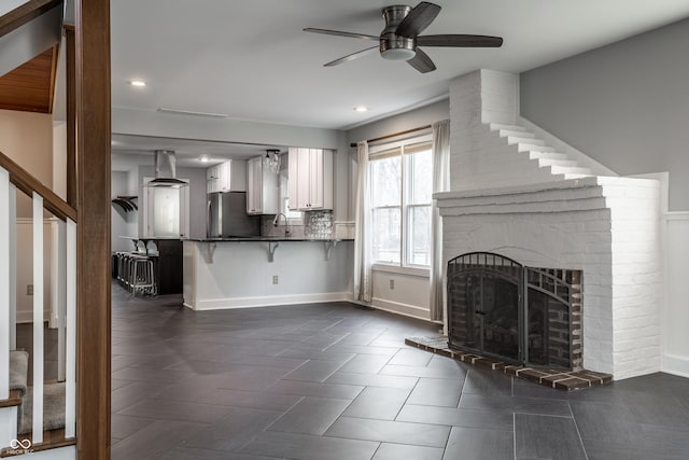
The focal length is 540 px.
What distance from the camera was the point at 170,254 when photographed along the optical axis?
28.4 feet

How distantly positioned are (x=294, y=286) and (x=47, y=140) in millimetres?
3523

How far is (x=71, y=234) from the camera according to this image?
2.04m

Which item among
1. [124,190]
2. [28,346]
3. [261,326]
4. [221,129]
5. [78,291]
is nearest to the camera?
[78,291]

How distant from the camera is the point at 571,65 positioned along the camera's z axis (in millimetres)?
4465

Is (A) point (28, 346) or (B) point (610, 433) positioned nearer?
(B) point (610, 433)

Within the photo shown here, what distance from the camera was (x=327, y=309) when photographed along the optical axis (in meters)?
6.78

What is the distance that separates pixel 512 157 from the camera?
4.47 meters

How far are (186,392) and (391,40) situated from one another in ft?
8.37

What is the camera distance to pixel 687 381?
3.57 meters

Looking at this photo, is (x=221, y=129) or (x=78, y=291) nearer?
(x=78, y=291)

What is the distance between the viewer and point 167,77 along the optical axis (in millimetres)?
4941

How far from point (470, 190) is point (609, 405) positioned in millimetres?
2151

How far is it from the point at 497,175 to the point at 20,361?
145 inches

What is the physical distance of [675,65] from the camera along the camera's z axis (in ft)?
12.2

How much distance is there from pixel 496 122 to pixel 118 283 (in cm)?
800

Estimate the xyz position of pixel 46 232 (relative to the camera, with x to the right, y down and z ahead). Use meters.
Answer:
(-3.40, 0.02, 6.16)

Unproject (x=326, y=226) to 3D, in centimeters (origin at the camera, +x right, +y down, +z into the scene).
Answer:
(-27, -5, 805)

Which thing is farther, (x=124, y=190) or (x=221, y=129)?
(x=124, y=190)

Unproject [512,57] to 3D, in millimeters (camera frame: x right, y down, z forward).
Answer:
(1395, -1426, 4461)

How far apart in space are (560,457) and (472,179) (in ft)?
9.64

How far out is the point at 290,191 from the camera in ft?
26.7

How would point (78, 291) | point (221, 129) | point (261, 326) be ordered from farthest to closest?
point (221, 129), point (261, 326), point (78, 291)
